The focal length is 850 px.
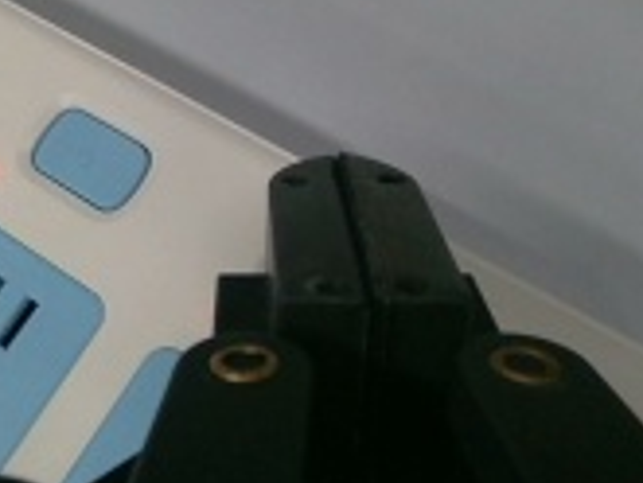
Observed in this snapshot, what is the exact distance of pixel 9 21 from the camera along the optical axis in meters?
0.129

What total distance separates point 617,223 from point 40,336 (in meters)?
0.091

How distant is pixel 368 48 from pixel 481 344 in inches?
3.50

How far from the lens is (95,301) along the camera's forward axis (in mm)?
115

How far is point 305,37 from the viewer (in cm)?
15.5

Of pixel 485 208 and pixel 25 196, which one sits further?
pixel 485 208

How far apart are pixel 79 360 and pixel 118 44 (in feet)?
0.234

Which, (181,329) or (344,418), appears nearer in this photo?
(344,418)

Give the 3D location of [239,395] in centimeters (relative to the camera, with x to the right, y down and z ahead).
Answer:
(-0.7, 1.2, 6.8)

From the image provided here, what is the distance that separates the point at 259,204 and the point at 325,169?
0.018 metres

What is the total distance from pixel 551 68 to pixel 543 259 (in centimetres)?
3.4

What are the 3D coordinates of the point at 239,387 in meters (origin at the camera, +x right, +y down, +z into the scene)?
(-0.007, 0.012, 0.069)

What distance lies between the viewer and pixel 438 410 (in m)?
0.079

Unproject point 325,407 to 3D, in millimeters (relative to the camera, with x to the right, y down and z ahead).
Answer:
(0, 15, 78)

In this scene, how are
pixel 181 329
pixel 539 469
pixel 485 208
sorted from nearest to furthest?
pixel 539 469, pixel 181 329, pixel 485 208

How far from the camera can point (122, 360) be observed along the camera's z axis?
0.112m

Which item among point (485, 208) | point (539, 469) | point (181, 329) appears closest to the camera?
point (539, 469)

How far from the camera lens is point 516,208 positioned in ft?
0.470

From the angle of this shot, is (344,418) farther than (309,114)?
No

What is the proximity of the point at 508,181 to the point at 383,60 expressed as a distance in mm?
31

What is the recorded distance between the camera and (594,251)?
14.1 cm

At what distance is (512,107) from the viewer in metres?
0.148

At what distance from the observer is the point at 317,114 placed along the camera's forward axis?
15.1cm
